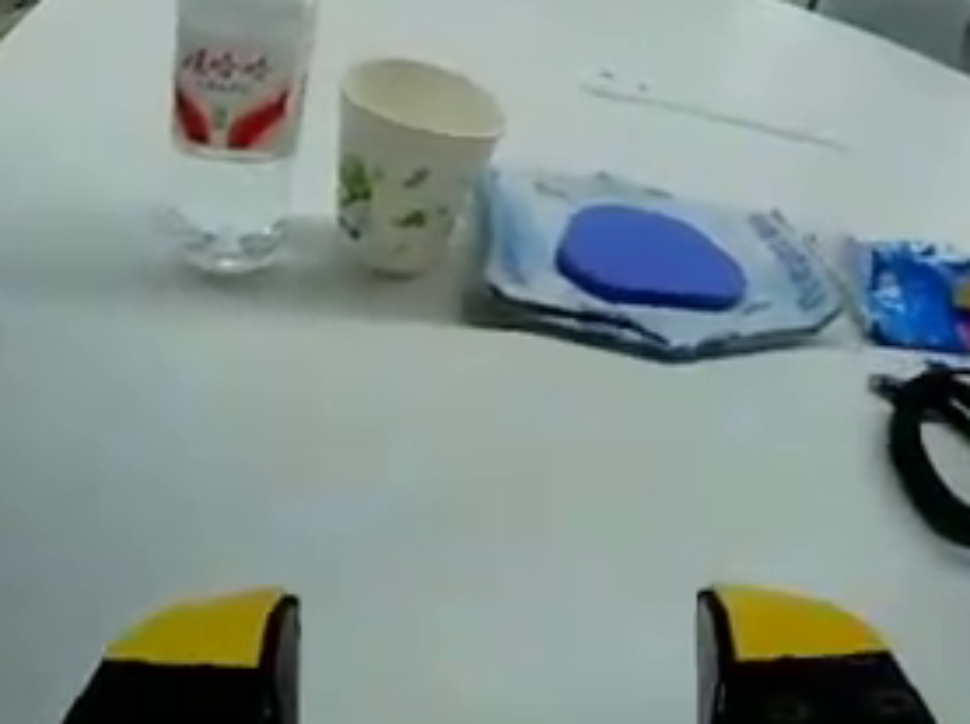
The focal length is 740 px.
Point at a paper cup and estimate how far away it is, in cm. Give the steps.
Position in the image: (421, 103)
Edges: (414, 275), (423, 65)
Size in pixels = sqrt((423 - 414)**2 + (275 - 65)**2) = 210 px
True size ~ 9.6 cm
Distance = focal length * true size / size in pixels = 740 * 9.6 / 210 = 33.8 cm
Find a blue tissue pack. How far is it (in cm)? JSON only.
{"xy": [688, 278], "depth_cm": 38.2}
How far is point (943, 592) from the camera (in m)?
0.26
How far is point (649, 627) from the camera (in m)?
0.23
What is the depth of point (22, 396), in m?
0.23
